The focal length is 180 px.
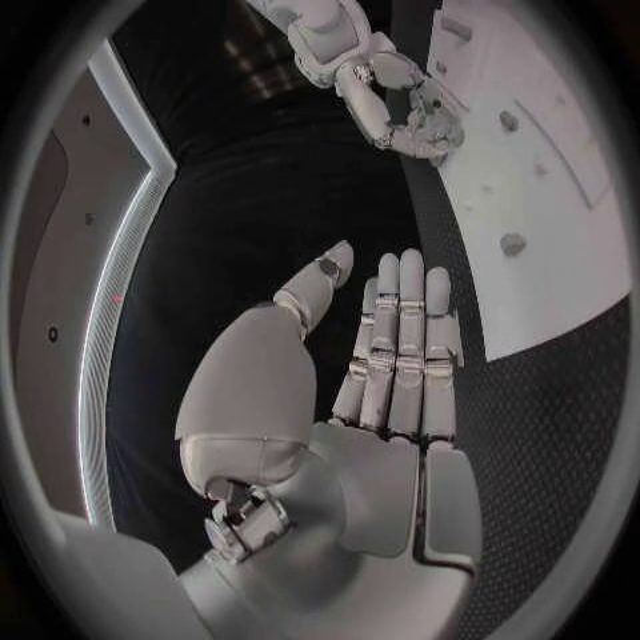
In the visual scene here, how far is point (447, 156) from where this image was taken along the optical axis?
194mm
